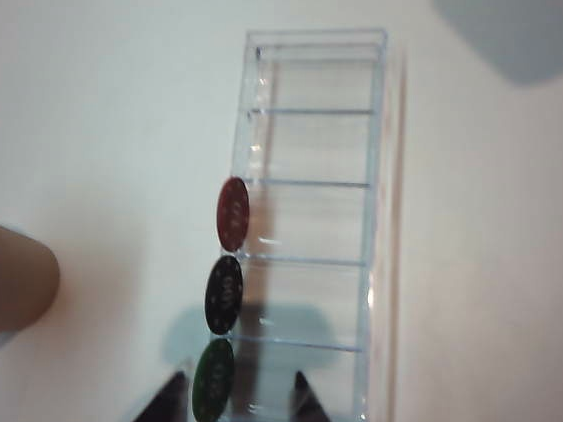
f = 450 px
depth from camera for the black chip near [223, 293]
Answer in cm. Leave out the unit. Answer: 21.6
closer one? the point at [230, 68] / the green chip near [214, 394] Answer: green chip near [214, 394]
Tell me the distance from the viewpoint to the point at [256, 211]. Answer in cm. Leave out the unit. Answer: 25.0
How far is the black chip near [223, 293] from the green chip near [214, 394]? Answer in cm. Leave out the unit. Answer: 4.6
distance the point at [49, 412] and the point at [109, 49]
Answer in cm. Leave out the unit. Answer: 21.6
